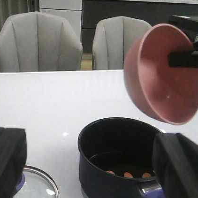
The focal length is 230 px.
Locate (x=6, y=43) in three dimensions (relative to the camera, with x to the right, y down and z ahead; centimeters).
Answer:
(-48.2, -28.5, 117.3)

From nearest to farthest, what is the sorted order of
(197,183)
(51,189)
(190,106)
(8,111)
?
(197,183), (190,106), (51,189), (8,111)

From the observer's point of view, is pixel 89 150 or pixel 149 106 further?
pixel 89 150

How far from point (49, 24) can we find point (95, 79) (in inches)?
23.35

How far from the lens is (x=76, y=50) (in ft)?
4.16

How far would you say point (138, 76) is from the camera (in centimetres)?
26.3

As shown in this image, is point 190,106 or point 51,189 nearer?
point 190,106

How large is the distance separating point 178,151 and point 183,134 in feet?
1.76

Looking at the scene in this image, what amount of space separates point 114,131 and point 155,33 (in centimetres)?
23.0

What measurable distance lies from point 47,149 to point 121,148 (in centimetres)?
16.0

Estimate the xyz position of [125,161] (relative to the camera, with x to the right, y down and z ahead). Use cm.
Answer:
(5.4, 12.8, 48.0)

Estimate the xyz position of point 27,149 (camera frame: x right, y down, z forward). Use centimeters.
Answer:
(-15.4, 10.8, 50.0)

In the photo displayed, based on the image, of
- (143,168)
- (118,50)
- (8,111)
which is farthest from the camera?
(118,50)

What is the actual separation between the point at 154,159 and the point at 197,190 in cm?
3.1

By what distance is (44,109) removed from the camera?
25.89 inches

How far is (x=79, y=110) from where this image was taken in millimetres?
662

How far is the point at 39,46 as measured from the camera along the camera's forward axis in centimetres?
131.1

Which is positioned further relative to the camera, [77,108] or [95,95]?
[95,95]

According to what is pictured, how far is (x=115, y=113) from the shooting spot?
26.24 inches

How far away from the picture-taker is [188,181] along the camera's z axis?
0.266ft

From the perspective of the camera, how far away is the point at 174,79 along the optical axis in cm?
35.3

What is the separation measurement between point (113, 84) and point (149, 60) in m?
0.51

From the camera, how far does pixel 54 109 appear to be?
2.170ft
